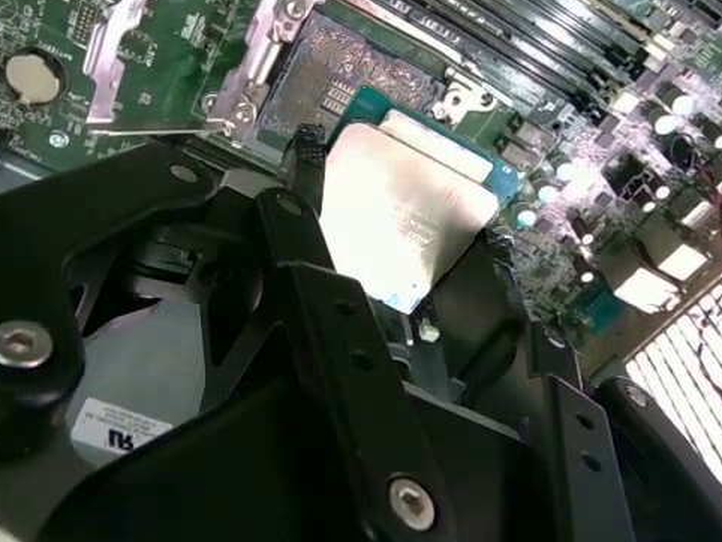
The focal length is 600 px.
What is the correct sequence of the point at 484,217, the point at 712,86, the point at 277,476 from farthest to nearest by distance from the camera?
the point at 712,86 → the point at 484,217 → the point at 277,476

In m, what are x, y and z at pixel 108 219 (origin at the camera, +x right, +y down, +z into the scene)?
(-0.036, -0.007, 0.084)

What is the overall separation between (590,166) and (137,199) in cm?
21.3

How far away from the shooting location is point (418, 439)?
7.0 centimetres

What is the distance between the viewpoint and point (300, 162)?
13.1 centimetres

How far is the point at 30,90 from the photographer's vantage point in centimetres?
22.7

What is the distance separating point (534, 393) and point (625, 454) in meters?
0.02

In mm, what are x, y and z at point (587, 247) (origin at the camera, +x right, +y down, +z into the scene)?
(105, -11, 278)

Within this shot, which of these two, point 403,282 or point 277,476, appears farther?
point 403,282

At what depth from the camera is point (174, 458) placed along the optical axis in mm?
63

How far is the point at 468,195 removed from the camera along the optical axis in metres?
0.14

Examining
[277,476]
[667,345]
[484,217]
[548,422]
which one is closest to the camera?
[277,476]

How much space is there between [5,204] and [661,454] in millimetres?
108

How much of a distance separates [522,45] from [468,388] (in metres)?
0.15

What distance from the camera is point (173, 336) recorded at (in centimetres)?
22.8

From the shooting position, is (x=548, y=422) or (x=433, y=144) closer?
(x=548, y=422)

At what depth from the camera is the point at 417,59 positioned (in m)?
0.23

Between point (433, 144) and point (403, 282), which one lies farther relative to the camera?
point (403, 282)

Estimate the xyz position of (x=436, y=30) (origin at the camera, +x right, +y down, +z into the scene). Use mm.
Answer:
(28, -89, 218)

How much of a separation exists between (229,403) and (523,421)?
49mm

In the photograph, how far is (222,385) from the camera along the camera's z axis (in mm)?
97

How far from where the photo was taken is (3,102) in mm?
236
